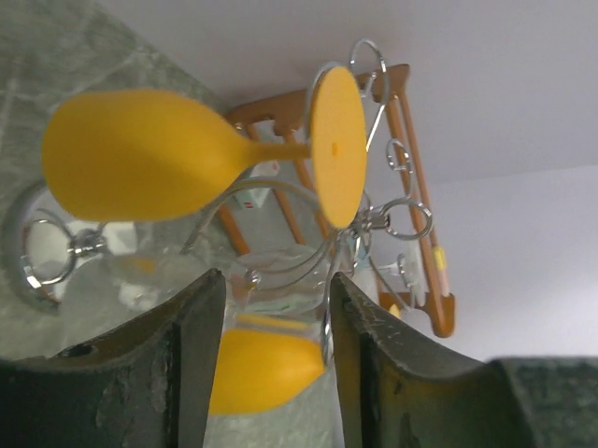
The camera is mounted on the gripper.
The z-distance from the camera to point (260, 39) is 55cm.
The z-distance from the camera to point (455, 203) is 103cm.
The z-distance from the camera to point (340, 53) is 58cm.
The z-distance from the camera to point (450, 327) is 77cm.
The z-distance from the camera to point (343, 244) is 28cm.
The z-distance from the camera to point (414, 194) is 60cm.
